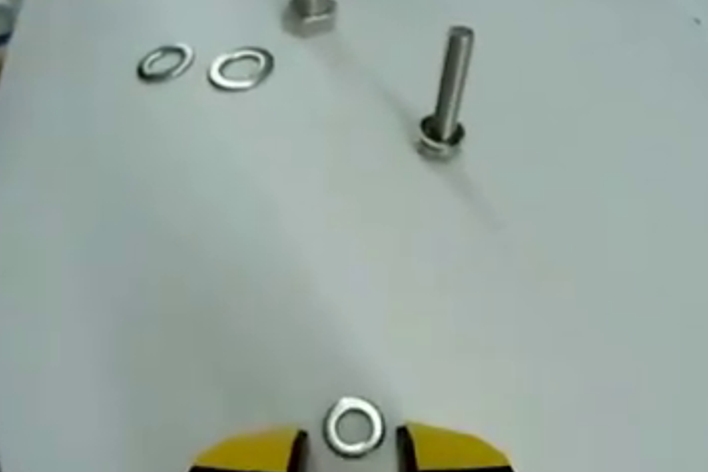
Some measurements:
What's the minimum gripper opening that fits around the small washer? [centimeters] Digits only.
1.9

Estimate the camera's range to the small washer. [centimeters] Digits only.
12.5

